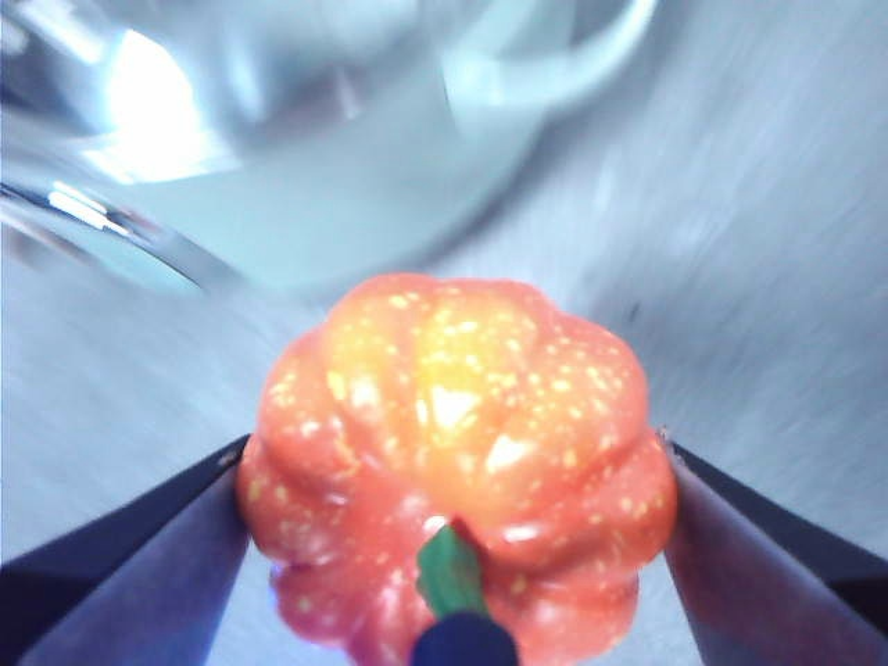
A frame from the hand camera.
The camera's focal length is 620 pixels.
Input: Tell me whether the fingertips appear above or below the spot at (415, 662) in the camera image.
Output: above
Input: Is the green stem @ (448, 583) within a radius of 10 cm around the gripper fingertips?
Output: yep
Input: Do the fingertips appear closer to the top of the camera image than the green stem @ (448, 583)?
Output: yep
